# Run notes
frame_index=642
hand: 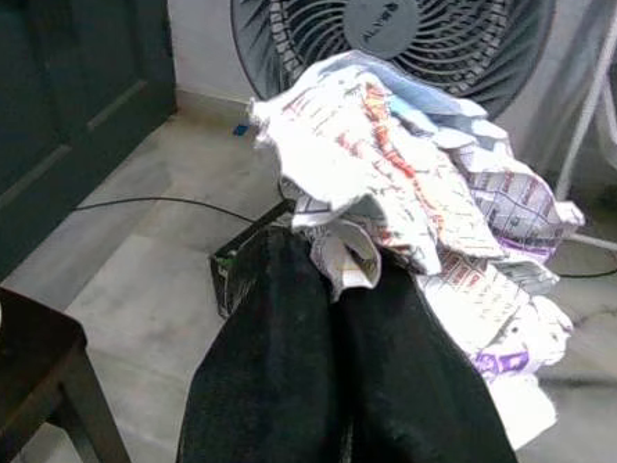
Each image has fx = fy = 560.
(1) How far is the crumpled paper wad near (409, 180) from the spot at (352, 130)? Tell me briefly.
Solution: Somewhere around 12 mm.
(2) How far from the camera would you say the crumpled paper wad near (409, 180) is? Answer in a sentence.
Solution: It's about 91 mm away.
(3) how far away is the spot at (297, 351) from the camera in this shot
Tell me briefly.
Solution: Maybe 63 mm.
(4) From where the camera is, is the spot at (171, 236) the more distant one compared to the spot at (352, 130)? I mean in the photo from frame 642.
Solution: Yes
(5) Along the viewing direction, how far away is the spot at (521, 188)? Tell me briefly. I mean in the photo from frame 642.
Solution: Somewhere near 111 mm.
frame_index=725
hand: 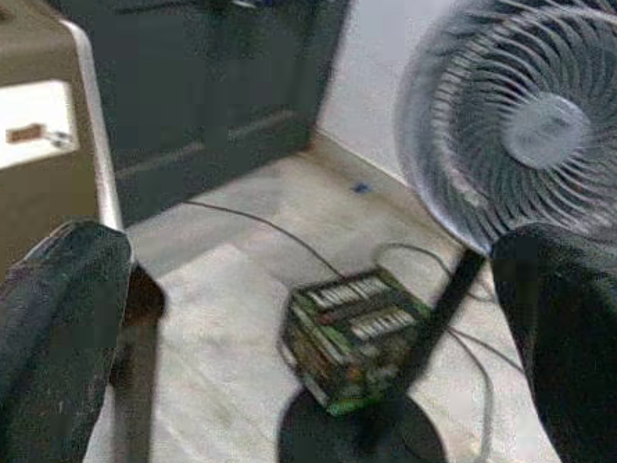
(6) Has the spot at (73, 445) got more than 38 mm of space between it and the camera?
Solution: Yes
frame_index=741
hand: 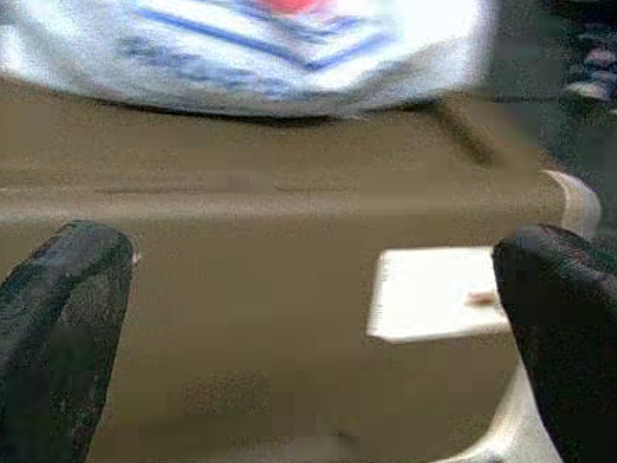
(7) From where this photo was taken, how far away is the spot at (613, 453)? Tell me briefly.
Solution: 75 mm, roughly.
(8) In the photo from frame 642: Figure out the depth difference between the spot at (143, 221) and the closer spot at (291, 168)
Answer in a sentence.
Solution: The spot at (143, 221) is farther by 1122 mm.
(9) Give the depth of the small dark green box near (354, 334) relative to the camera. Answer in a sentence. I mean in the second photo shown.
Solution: The small dark green box near (354, 334) sits about 951 mm away.
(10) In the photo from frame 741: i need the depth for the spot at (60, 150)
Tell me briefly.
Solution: 283 mm from the camera.
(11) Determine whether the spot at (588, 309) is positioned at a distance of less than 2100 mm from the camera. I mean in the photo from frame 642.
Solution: Yes
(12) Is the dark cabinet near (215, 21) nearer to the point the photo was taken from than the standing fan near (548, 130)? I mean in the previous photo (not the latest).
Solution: No
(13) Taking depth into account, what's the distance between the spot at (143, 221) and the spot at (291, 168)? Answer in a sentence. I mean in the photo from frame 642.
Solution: I get 1178 mm.
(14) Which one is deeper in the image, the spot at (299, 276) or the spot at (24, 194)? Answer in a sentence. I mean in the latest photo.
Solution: The spot at (299, 276) is more distant.
